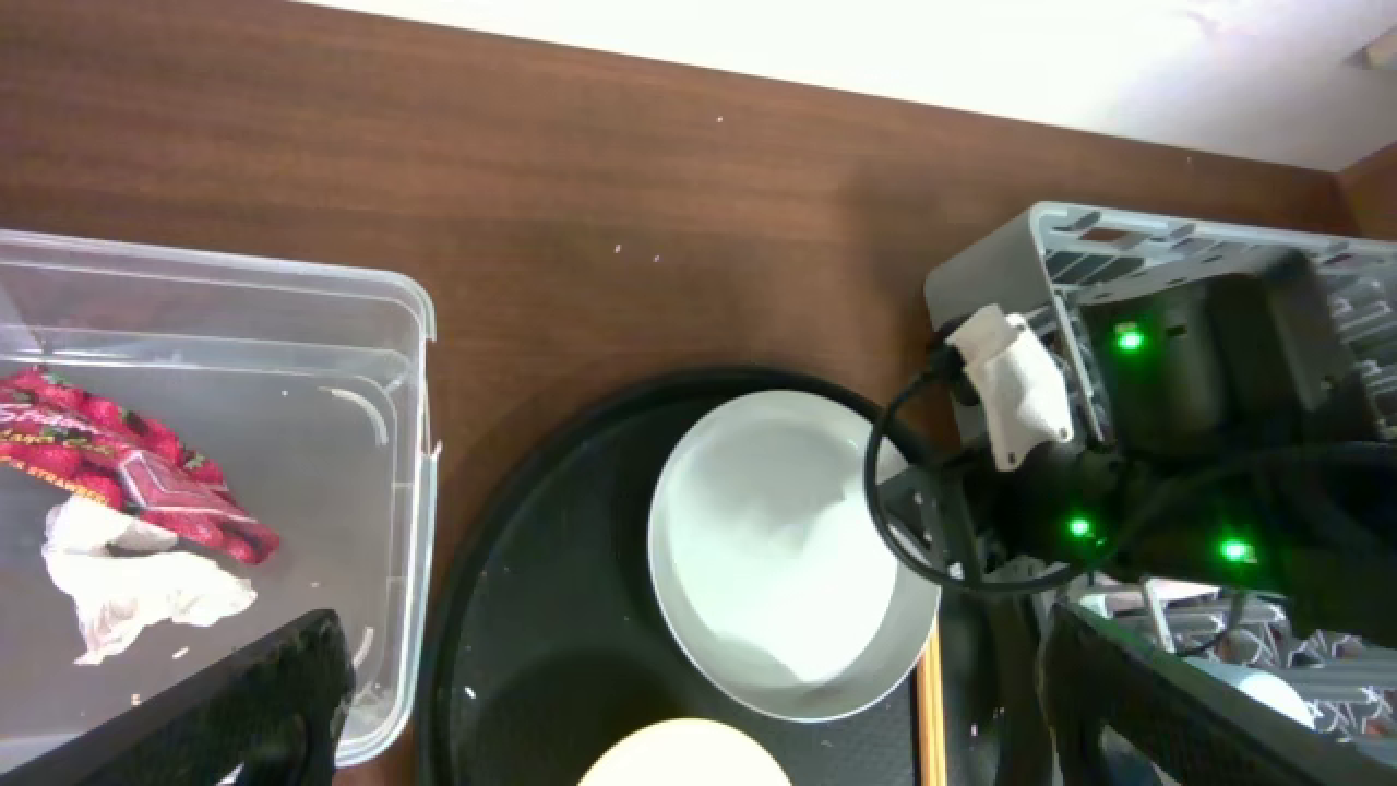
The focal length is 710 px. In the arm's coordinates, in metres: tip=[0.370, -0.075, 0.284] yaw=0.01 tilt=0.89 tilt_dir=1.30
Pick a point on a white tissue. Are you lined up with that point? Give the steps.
White tissue: at (134, 590)
Spot straight below the gripper: (503, 671)
Error right in the image ≈ -0.154 m
Error up in the image ≈ 0.028 m
Image right, in the arm's axes = (cos(yaw), sin(yaw)) = (cos(0.01), sin(0.01)) = (1.000, 0.010)
Image up, in the arm's axes = (-sin(yaw), cos(yaw)) = (-0.010, 1.000)
Move = error right × image right + error up × image up = -0.154 × (1.000, 0.010) + 0.028 × (-0.010, 1.000) = (-0.154, 0.026) m
New position = tip + move = (0.370, -0.075) + (-0.154, 0.026) = (0.216, -0.049) m
Length of the move = √((-0.154)² + 0.026²) = 0.156 m
Lined up (within 0.02 m)? 0.156 ≥ 0.02, so no
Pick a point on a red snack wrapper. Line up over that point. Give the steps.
Red snack wrapper: at (103, 450)
Spot straight below the gripper: (503, 671)
Error right in the image ≈ -0.179 m
Error up in the image ≈ 0.084 m
Image right, in the arm's axes = (cos(yaw), sin(yaw)) = (cos(0.01), sin(0.01)) = (1.000, 0.010)
Image up, in the arm's axes = (-sin(yaw), cos(yaw)) = (-0.010, 1.000)
Move = error right × image right + error up × image up = -0.179 × (1.000, 0.010) + 0.084 × (-0.010, 1.000) = (-0.180, 0.082) m
New position = tip + move = (0.370, -0.075) + (-0.180, 0.082) = (0.190, 0.007) m
Length of the move = √((-0.180)² + 0.082²) = 0.198 m
Lined up already (within 0.02 m)? 0.198 ≥ 0.02, so no
